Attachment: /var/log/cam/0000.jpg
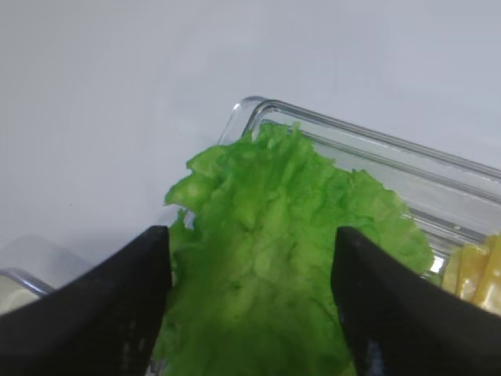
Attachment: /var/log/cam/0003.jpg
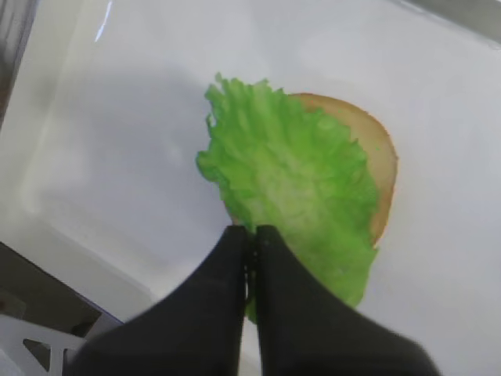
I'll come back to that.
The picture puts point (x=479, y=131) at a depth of 19.8cm.
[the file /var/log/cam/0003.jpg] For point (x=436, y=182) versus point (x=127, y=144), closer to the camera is point (x=436, y=182).
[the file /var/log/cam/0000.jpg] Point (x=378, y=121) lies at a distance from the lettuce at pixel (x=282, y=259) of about 10.8cm.
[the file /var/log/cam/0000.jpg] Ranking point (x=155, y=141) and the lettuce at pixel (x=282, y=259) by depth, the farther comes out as point (x=155, y=141).
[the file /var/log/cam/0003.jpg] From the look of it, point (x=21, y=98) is 24.2cm from the camera.
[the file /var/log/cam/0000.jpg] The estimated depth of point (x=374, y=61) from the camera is 23.7cm.
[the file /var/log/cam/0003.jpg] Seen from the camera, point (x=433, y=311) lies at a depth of 21.8cm.
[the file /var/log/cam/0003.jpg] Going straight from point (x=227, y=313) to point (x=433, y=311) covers 19.0cm.
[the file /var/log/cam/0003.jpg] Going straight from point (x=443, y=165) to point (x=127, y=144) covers 18.8cm.
